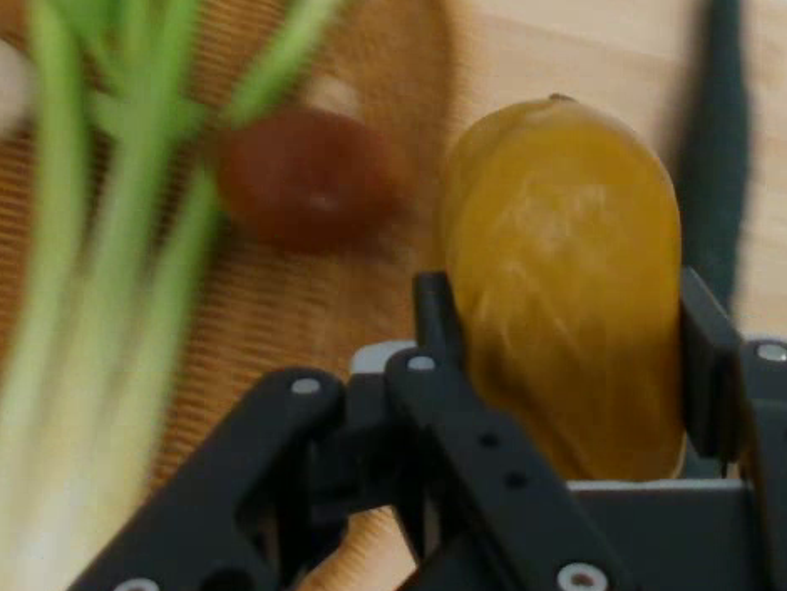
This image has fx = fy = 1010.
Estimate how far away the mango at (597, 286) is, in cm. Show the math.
Physical span ≈ 3.9 cm
Edges: (452, 290), (679, 285)
Span in pixels = sqrt((679 - 452)^2 + (290 - 285)^2) = 227 px
Depth = focal length * physical span / span in pixels = 1010 * 3.9 / 227 = 17.4 cm
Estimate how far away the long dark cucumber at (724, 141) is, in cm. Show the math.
Physical span ≈ 3.2 cm
Edges: (677, 140), (751, 143)
Span in pixels = sqrt((751 - 677)^2 + (143 - 140)^2) = 74 px
Depth = focal length * physical span / span in pixels = 1010 * 3.2 / 74 = 43.7 cm
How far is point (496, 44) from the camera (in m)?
0.46
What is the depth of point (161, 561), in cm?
10.5
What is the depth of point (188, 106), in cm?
42.7
